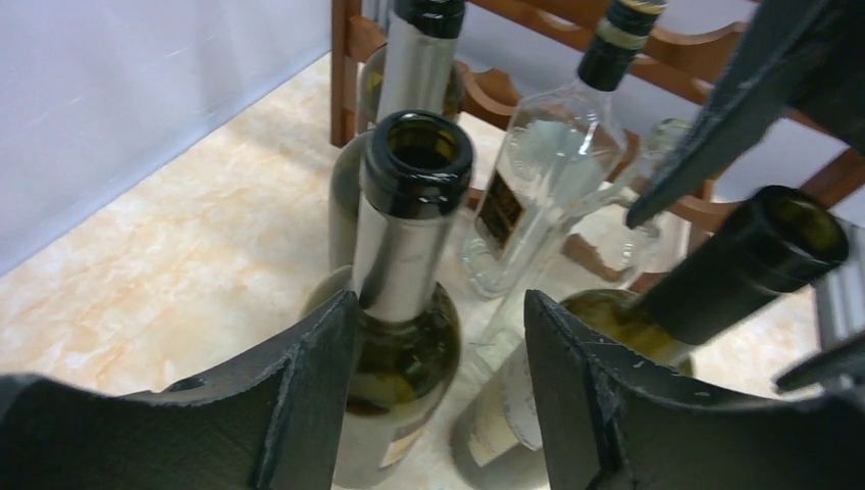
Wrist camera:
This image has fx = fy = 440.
Toward which side of the frame must the rack at (679, 63) be moved to get to the olive-green wine bottle at (409, 77)? Say left or right.
Left.
Tell me whether the rack at (679, 63) has to head closer to the camera or farther from the camera to reach the olive-green wine bottle at (409, 77).
Closer.
